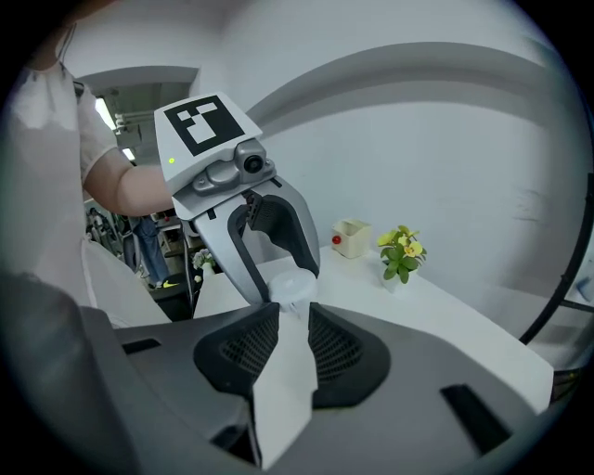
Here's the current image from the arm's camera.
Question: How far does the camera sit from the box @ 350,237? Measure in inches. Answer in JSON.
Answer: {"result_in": 17.2}

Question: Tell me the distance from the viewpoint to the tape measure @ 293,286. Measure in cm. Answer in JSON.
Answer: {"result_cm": 12.7}

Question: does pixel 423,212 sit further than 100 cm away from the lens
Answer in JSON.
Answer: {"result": false}

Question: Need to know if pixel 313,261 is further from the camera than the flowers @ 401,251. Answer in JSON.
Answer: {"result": false}

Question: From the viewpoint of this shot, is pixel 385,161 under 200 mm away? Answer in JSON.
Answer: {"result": false}

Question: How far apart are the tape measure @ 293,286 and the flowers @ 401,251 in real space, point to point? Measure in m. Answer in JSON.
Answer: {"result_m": 0.256}

